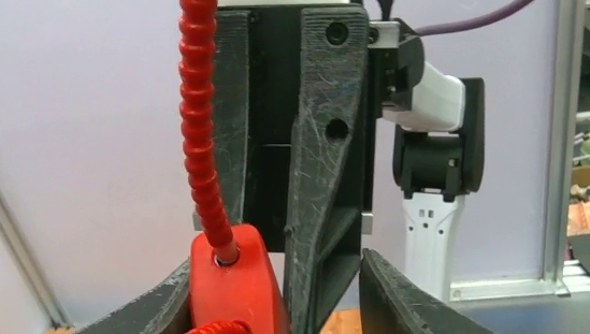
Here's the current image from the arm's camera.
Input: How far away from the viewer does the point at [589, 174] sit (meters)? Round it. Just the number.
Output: 2.19
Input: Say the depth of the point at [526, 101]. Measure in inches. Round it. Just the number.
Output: 28
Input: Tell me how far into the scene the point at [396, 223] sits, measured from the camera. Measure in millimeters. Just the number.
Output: 831
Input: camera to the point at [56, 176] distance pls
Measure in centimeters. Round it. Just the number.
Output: 87
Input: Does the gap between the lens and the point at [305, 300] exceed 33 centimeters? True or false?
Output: false
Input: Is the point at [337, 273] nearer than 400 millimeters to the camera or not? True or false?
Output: true
